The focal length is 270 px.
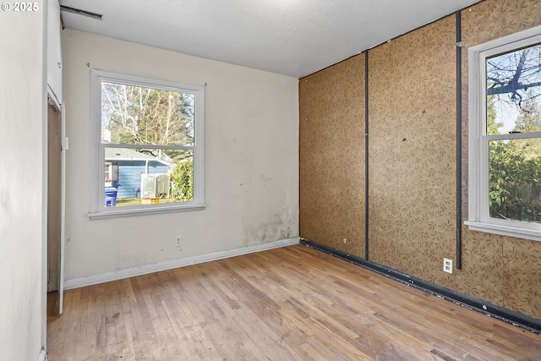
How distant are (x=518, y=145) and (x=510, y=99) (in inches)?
16.0

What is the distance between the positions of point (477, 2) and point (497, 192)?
5.47 ft

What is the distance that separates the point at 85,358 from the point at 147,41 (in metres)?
3.12

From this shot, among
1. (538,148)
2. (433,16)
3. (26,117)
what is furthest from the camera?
(433,16)

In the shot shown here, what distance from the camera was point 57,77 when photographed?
2.34 metres

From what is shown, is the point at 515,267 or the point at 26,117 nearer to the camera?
the point at 26,117

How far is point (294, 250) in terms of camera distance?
13.8 ft

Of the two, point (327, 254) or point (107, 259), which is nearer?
point (107, 259)

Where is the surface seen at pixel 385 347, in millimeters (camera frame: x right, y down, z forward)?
(815, 1183, 1938)

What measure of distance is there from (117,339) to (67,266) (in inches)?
52.5

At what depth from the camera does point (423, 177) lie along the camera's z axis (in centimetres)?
287

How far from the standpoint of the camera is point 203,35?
3.04m

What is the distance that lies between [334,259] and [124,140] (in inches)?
121

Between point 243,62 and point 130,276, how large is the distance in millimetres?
3108

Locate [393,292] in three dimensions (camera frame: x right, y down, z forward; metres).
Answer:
(1.25, 1.14, 2.79)

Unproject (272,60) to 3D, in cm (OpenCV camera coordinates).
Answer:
(3, -164, 375)

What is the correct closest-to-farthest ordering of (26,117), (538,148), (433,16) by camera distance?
(26,117)
(538,148)
(433,16)

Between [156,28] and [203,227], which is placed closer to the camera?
[156,28]

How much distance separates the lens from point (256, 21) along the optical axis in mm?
2736

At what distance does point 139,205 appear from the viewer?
3.32 meters

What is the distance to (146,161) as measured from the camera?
3367mm

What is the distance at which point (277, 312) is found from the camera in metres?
2.42

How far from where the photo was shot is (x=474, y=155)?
2463mm
